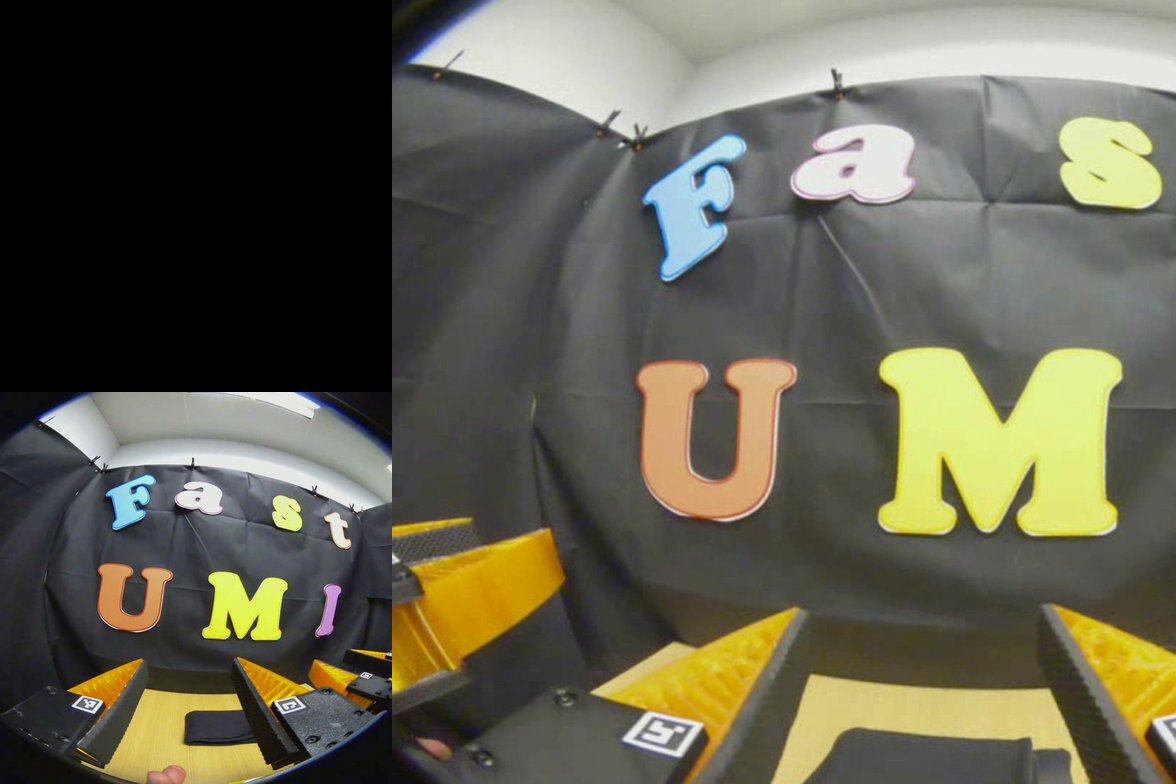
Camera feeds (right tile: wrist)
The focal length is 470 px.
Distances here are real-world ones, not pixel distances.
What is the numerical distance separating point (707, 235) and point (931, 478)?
2.142 ft

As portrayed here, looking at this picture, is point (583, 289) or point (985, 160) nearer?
point (985, 160)

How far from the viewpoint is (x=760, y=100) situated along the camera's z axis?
0.955m

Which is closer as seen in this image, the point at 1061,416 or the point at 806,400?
the point at 1061,416

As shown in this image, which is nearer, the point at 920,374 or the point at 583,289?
the point at 920,374

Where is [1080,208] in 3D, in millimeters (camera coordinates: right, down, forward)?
(497, -395, 653)

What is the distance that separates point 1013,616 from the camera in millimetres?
576

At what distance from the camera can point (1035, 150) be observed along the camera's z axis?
702 mm

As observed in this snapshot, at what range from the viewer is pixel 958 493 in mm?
649

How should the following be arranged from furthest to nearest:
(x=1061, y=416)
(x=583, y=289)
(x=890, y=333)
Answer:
(x=583, y=289) > (x=890, y=333) > (x=1061, y=416)

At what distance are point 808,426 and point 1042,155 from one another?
2.406 feet

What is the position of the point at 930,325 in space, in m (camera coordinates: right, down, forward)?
(0.226, -0.123, 0.703)

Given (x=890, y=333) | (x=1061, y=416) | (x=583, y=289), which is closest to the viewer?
(x=1061, y=416)

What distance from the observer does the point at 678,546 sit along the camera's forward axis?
30.36 inches

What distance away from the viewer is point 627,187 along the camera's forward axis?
36.39 inches

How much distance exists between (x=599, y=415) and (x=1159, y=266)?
1055 millimetres

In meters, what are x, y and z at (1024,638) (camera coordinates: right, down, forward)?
(0.357, 0.451, 0.571)

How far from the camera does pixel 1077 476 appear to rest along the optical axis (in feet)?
1.879

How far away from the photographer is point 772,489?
2.374 ft

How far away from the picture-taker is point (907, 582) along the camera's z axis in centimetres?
63.8

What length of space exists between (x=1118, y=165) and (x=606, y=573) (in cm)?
135.8

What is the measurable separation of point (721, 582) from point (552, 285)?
730 millimetres

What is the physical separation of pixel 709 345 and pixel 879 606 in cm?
56.4
